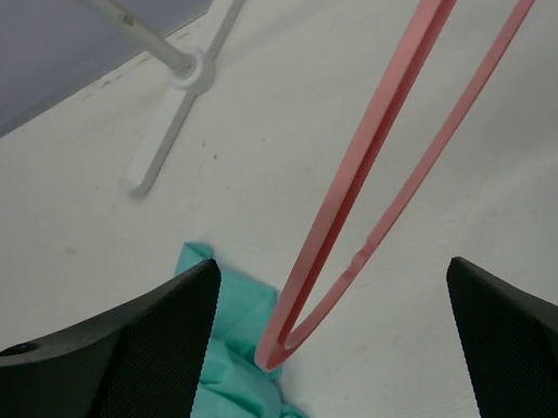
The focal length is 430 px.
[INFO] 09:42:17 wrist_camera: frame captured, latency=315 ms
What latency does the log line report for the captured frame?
The log line reports a latency of 315 ms.
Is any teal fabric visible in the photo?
Yes, a piece of teal fabric is visible.
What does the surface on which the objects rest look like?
The objects rest on a flat, pale surface with a few small dark specks.
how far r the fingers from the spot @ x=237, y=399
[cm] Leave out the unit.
34.1
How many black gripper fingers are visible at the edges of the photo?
Two black gripper fingers are visible.
